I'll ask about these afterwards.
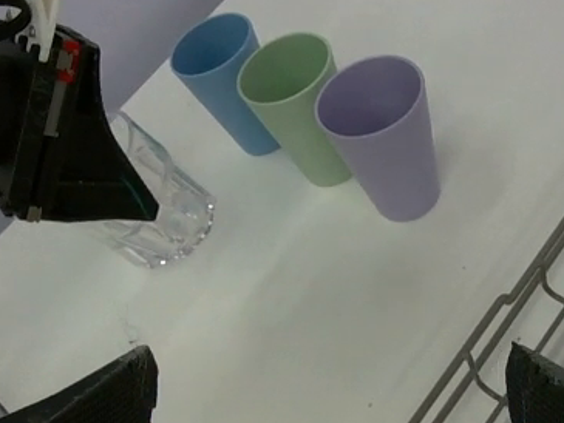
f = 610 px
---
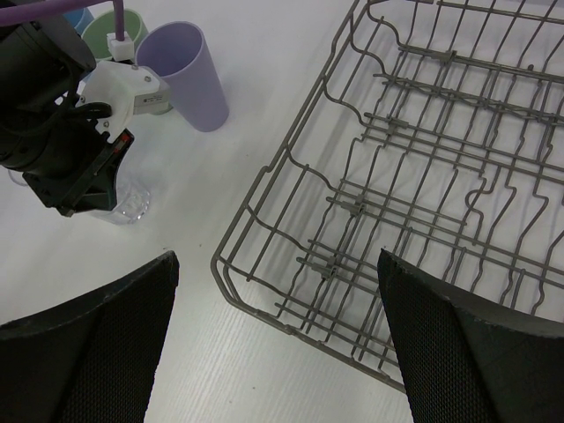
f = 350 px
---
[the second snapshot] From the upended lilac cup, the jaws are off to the right as seen in the photo.
